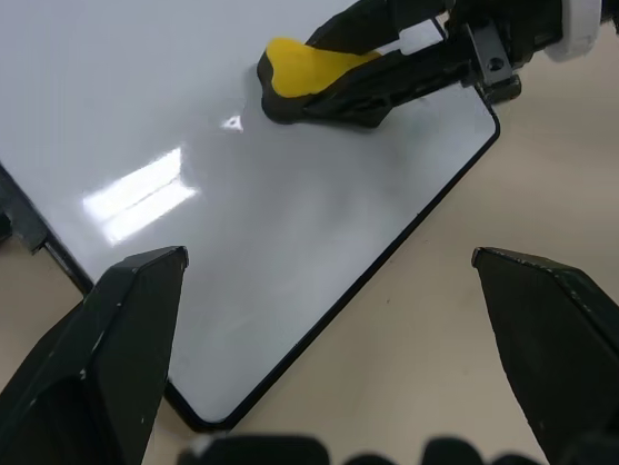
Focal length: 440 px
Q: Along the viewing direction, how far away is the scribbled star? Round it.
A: not in view
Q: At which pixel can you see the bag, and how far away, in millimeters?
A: no bag in view
